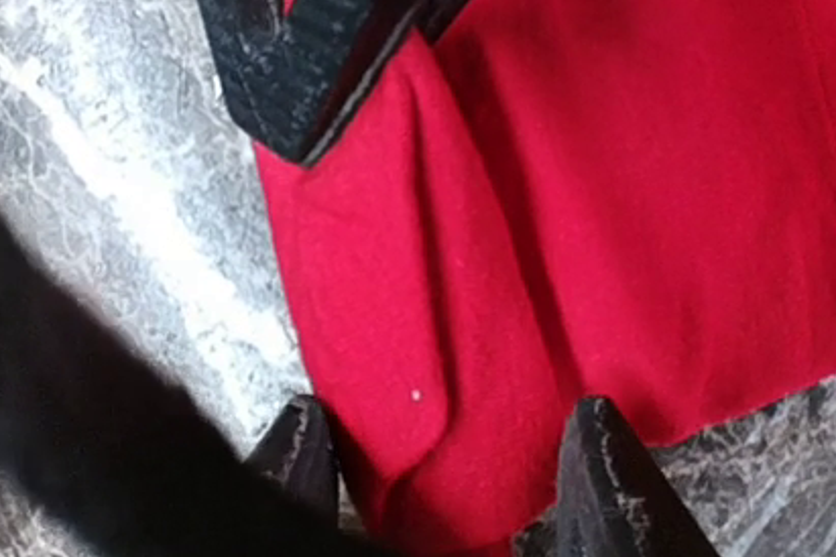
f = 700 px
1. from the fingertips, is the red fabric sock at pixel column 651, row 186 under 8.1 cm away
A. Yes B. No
A
